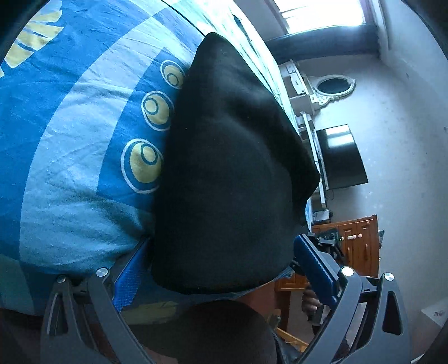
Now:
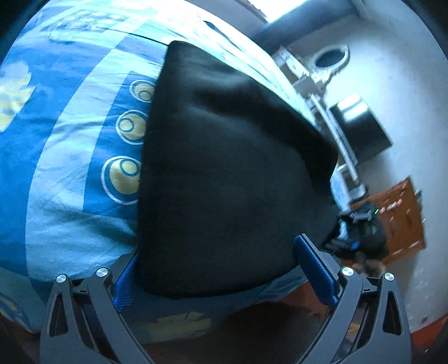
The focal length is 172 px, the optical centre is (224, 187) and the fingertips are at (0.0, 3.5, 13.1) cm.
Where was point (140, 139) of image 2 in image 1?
[162, 125]
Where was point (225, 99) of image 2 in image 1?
[248, 112]
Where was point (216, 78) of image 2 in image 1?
[247, 89]
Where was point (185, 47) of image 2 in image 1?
[226, 45]
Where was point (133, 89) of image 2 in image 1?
[163, 69]
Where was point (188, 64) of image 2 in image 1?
[226, 65]
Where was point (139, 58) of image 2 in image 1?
[173, 36]
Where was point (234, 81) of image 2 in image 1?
[259, 96]
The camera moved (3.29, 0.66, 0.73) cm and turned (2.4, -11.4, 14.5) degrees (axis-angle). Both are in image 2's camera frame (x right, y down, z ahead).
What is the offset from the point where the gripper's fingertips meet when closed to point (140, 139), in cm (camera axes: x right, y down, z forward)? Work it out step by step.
Match in image 1: (162, 125)
Lens distortion: too large to triangulate
Estimated depth ≈ 11.6 cm
Right of the camera ≈ -6.4 cm
Down from the camera ≈ -3.7 cm
Offset = (right, down, depth) - fingertips = (-6.4, -3.7, 11.6) - (0.0, 3.5, 13.1) = (-6.4, -7.2, -1.5) cm
Would the fingertips close on that exact spot? no
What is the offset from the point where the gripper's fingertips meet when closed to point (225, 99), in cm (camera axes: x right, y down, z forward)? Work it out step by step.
Match in image 1: (248, 112)
Lens distortion: small
With the camera's turn undone = (248, 112) rotated by (-2.4, 11.4, -14.5) degrees = (264, 110)
Disparity in x = 264 - 225 = 39 px
Pixels from centre = 264 - 224 = 40 px
Depth = (focal length × move right - pixels from centre × move ahead) / disparity = (172 × 3.29 - 40 × 0.73) / 39 = (565.88 - 29.2) / 39 = 536.68 / 39 = 13.8 cm
Right of the camera ≈ 0.1 cm
Down from the camera ≈ -7.7 cm
Offset = (right, down, depth) - fingertips = (0.1, -7.7, 13.8) - (0.0, 3.5, 13.1) = (0.1, -11.2, 0.7) cm
Would the fingertips close on that exact spot? no
